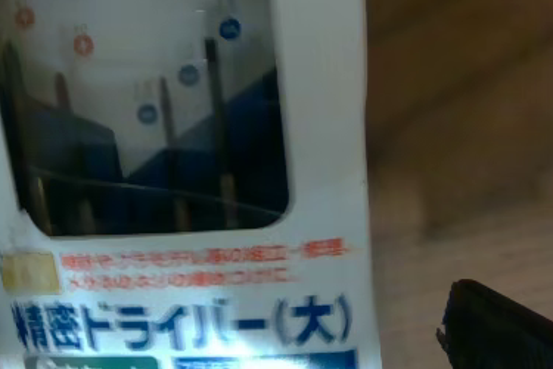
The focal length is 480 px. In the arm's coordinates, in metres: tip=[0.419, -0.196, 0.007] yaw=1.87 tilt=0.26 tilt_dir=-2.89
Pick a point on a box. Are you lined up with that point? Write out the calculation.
Box: at (137, 9)
Going straight down, the gripper lands at: (210, 321)
Gap right in the picture ≈ -0.011 m
Gap up in the picture ≈ 0.058 m
Picture right, in the arm's axes = (cos(yaw), sin(yaw)) = (cos(1.87), sin(1.87)) = (-0.295, 0.956)
Picture up, in the arm's axes = (-sin(yaw), cos(yaw)) = (-0.956, -0.295)
Move = gap right * picture right + gap up * picture up = -0.011 * (-0.295, 0.956) + 0.058 * (-0.956, -0.295) = (-0.052, -0.028) m
Goal = tip + move = (0.419, -0.196) + (-0.052, -0.028) = (0.367, -0.224) m
Distance to move = sqrt((-0.052)^2 + (-0.028)^2) = 0.059 m
Lined up (within 0.02 m)? 0.059 >= 0.02, so no
